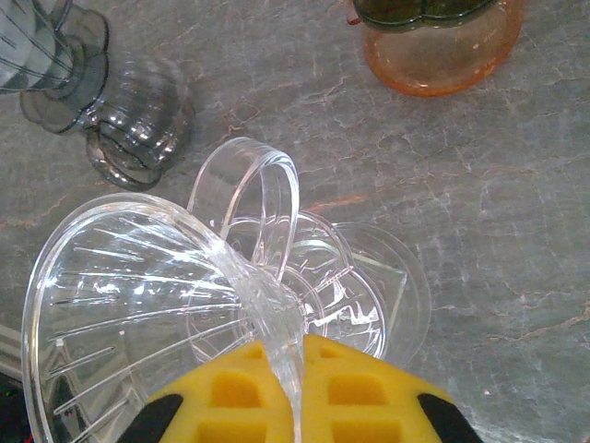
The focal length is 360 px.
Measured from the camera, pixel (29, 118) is 10.6in away.
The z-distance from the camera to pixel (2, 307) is 16.5in.
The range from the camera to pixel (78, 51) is 9.8in.
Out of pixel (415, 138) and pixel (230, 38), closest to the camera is pixel (415, 138).
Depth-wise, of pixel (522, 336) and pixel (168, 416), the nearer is pixel (168, 416).
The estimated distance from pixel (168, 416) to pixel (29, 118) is 11.8in.
